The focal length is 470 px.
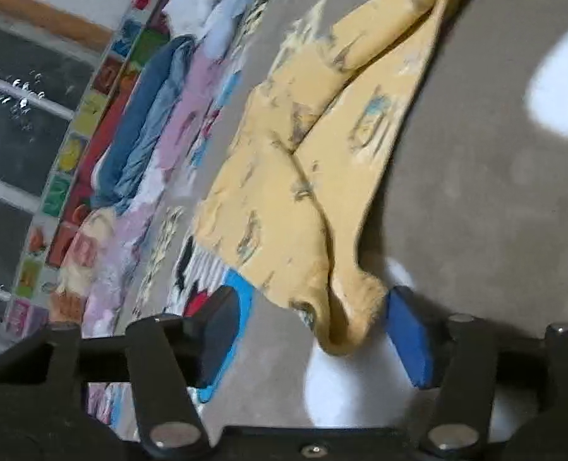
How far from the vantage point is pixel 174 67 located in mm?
1383

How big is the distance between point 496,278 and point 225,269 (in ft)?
0.864

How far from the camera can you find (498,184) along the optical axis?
131 millimetres

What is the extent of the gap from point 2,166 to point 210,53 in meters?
1.089

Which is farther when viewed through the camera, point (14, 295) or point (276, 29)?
point (14, 295)

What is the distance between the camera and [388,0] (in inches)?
8.96

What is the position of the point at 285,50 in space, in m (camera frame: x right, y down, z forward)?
(0.001, -0.198, 0.492)

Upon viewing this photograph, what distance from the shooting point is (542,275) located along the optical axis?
10.7 cm

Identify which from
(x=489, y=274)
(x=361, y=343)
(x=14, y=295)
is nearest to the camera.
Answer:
(x=489, y=274)

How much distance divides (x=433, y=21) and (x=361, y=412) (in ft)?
0.540

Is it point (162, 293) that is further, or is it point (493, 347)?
point (162, 293)

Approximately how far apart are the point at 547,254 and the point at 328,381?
0.322 ft

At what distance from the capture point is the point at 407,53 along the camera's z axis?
0.205m

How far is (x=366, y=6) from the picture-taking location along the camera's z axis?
0.258m

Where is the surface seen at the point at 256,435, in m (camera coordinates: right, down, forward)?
(-0.004, 0.031, 0.066)

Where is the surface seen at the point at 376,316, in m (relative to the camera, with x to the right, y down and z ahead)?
(0.031, 0.030, 0.158)

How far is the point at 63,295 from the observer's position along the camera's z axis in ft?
4.631

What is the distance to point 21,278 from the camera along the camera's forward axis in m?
1.674

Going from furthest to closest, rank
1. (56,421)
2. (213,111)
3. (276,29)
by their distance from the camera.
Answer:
1. (213,111)
2. (276,29)
3. (56,421)

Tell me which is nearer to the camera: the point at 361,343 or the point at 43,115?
the point at 361,343

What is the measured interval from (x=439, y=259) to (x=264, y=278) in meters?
0.115

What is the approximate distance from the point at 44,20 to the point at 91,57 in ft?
0.917

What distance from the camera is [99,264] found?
4.569ft
